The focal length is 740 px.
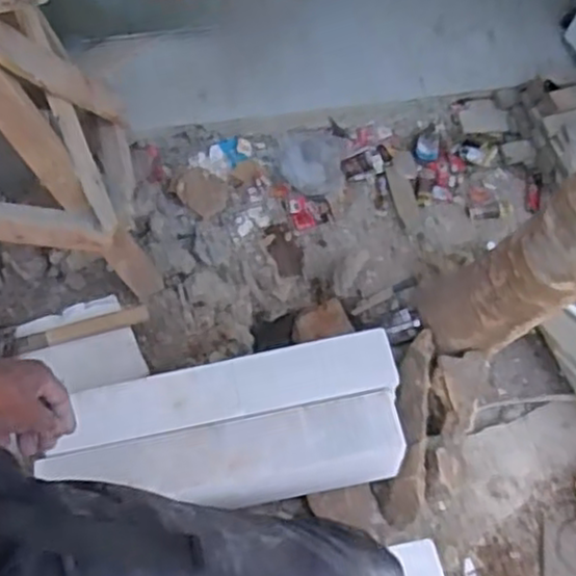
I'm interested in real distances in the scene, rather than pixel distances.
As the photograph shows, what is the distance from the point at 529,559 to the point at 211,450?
64.4 cm

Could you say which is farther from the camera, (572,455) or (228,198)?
(228,198)

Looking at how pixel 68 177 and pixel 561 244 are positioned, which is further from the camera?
pixel 68 177

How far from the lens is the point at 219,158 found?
1765 millimetres

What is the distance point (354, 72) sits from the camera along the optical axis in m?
1.84

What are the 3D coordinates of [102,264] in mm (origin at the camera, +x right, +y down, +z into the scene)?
(-407, -53, 1587)

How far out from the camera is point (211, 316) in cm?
153.8

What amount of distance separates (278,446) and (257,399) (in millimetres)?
85

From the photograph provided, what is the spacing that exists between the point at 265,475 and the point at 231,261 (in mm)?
584

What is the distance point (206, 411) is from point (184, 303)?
1.187 ft

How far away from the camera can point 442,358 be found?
4.779ft

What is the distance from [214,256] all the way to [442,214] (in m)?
0.54

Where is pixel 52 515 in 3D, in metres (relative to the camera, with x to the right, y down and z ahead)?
(-0.161, 0.154, 0.508)

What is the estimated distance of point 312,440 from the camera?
3.903 feet

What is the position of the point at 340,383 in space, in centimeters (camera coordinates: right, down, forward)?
(8.4, 15.3, 123.3)

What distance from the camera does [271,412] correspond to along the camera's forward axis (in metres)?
1.22

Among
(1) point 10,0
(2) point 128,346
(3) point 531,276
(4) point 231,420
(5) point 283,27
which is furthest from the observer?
(5) point 283,27

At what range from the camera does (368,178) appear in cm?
175.9

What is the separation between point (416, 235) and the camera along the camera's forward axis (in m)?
1.70

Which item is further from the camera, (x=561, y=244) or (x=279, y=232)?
(x=279, y=232)

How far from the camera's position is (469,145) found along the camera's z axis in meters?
1.81

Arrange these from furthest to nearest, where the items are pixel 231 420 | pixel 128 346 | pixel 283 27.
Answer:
pixel 283 27 → pixel 128 346 → pixel 231 420

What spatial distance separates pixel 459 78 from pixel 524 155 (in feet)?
0.88
